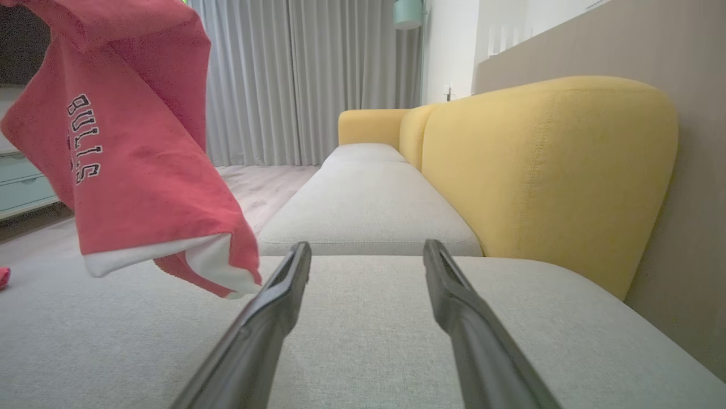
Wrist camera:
From the viewpoint of this photo, the yellow backrest at column 544, row 170 is 523 millimetres away.
From where the picture was taken, the point at column 437, row 282 is about 88 millimetres away.
The scene depth at the point at column 177, row 331 is 297 millimetres.
The point at column 438, row 179 lies at roughly 1190 millimetres from the camera.
In the comparison between the point at column 464, row 49 and the point at column 203, row 332, the closer to the camera is the point at column 203, row 332.
The z-distance from the camera to the point at column 397, row 132 is 2754 millimetres.
The z-distance from the camera to the point at column 127, row 301 is 351 millimetres.
